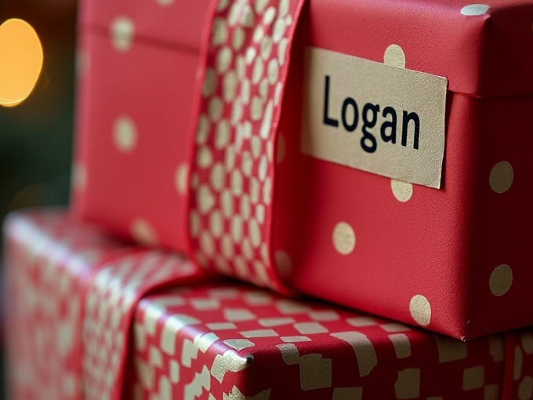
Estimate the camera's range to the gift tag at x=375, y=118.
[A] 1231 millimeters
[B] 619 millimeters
B
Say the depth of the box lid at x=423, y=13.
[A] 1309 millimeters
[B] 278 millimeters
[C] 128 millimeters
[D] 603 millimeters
D
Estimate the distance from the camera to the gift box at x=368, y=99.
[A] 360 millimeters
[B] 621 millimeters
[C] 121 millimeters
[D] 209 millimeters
B
